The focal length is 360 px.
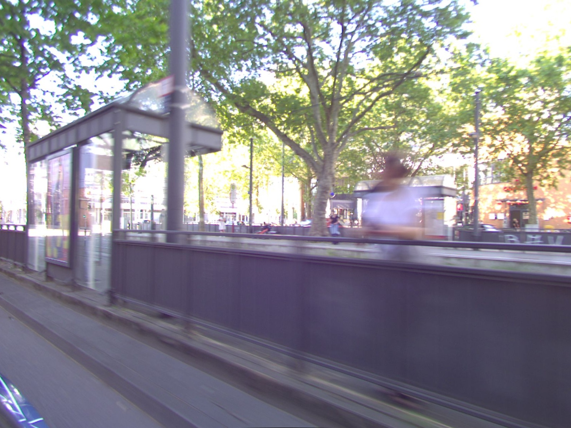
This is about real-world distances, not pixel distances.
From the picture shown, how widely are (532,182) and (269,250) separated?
2453cm

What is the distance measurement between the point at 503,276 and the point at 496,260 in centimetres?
205

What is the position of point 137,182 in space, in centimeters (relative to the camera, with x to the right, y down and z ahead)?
(-1529, -319, 3702)

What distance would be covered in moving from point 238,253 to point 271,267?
14.6ft

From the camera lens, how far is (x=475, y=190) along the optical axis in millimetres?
14842

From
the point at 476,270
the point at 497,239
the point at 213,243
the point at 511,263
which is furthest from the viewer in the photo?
the point at 213,243

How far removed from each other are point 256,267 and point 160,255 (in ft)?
18.1

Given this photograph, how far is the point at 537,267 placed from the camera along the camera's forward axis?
9424mm

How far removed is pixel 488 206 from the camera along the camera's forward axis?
49396 millimetres

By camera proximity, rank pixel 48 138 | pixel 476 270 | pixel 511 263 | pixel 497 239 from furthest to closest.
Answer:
pixel 511 263 > pixel 476 270 > pixel 48 138 > pixel 497 239

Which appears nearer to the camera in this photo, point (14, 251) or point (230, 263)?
point (14, 251)

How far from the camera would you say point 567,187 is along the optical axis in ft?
145

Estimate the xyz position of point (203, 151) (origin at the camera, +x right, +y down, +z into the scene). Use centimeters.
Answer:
(-147, -108, 637)

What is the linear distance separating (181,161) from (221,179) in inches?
1679

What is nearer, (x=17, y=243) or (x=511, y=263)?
(x=17, y=243)

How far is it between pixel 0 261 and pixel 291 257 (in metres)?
8.38

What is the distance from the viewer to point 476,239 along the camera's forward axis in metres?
1.78

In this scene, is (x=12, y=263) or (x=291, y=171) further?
(x=291, y=171)

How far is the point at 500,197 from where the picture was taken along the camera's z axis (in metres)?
47.5

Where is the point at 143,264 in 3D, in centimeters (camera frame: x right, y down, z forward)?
(-335, 116, 845)

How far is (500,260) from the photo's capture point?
10.1 metres

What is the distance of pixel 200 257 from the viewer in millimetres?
12974

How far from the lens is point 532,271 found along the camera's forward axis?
9.28 metres
